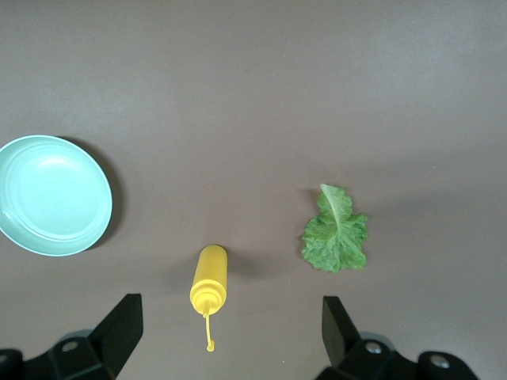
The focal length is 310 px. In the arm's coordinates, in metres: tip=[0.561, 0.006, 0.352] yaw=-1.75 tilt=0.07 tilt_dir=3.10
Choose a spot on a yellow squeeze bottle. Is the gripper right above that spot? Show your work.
Yellow squeeze bottle: at (208, 292)
Where the gripper would land: (244, 189)
Error right in the picture ≈ -0.046 m
Error up in the picture ≈ -0.109 m
Picture right, in the arm's axes = (cos(yaw), sin(yaw)) = (cos(-1.75), sin(-1.75)) = (-0.178, -0.984)
Picture up, in the arm's axes = (-sin(yaw), cos(yaw)) = (0.984, -0.178)
Move = error right × picture right + error up × picture up = -0.046 × (-0.178, -0.984) + (-0.109) × (0.984, -0.178) = (-0.099, 0.065) m
Goal = tip + move = (0.561, 0.006) + (-0.099, 0.065) = (0.462, 0.071) m
Length of the move = √((-0.099)² + 0.065²) = 0.118 m
Lined up (within 0.02 m)? 0.118 ≥ 0.02, so no
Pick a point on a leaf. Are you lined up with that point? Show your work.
Leaf: at (335, 235)
Where the gripper would land: (244, 189)
Error right in the picture ≈ 0.149 m
Error up in the picture ≈ -0.077 m
Picture right, in the arm's axes = (cos(yaw), sin(yaw)) = (cos(-1.75), sin(-1.75)) = (-0.178, -0.984)
Picture up, in the arm's axes = (-sin(yaw), cos(yaw)) = (0.984, -0.178)
Move = error right × picture right + error up × picture up = 0.149 × (-0.178, -0.984) + (-0.077) × (0.984, -0.178) = (-0.102, -0.133) m
Goal = tip + move = (0.561, 0.006) + (-0.102, -0.133) = (0.459, -0.127) m
Length of the move = √((-0.102)² + (-0.133)²) = 0.168 m
Lined up (within 0.02 m)? 0.168 ≥ 0.02, so no
